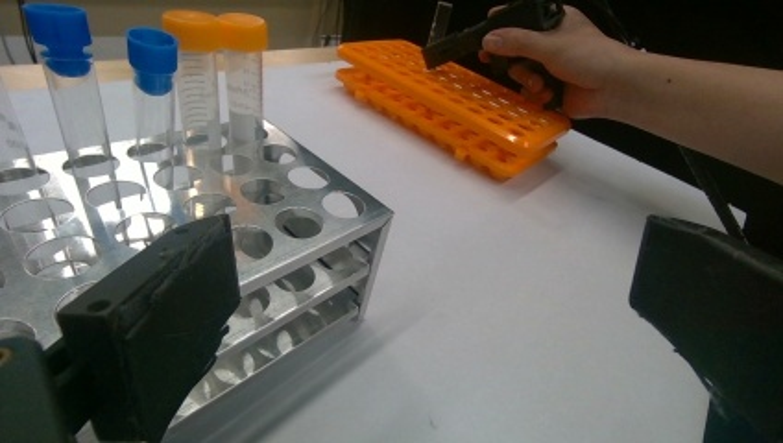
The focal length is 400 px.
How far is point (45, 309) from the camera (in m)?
0.107
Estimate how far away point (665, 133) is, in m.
0.362
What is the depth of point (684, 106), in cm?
33.9
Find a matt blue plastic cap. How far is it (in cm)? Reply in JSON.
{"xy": [154, 45], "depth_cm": 13.8}
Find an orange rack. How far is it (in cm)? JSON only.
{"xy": [495, 130], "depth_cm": 35.4}
